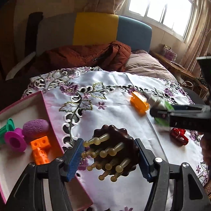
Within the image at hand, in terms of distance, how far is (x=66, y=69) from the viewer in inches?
14.29

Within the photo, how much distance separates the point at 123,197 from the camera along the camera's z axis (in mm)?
122

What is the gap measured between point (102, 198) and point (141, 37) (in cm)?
113.0

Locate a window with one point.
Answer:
(157, 14)

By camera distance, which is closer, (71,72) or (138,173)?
(138,173)

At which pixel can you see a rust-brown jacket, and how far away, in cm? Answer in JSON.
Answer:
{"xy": [84, 56], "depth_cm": 60.1}

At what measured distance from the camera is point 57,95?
27.4 centimetres

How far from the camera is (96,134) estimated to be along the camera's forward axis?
0.10 m

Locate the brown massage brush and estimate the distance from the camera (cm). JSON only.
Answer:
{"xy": [115, 146], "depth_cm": 8.4}

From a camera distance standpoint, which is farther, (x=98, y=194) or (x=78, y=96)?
(x=78, y=96)

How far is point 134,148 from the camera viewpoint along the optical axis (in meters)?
0.08

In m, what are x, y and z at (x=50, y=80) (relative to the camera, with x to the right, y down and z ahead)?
(-0.202, -0.093, 0.319)

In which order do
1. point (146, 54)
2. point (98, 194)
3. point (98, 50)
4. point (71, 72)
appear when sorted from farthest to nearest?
1. point (146, 54)
2. point (98, 50)
3. point (71, 72)
4. point (98, 194)

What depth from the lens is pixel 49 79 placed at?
1.058 feet

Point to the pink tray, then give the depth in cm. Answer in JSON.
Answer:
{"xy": [35, 109], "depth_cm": 23.0}

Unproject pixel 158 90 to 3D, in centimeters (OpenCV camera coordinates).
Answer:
(23.4, -6.9, 39.8)

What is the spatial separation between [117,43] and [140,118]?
0.63 metres

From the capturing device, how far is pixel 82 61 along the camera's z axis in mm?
551

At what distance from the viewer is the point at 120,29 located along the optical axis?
71.0cm

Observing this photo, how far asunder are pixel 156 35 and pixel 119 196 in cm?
156.7

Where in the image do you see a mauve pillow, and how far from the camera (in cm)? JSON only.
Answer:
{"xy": [144, 66], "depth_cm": 59.3}

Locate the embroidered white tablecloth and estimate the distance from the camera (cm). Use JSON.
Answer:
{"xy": [110, 90], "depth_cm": 33.0}

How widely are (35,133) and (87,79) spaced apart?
0.844ft
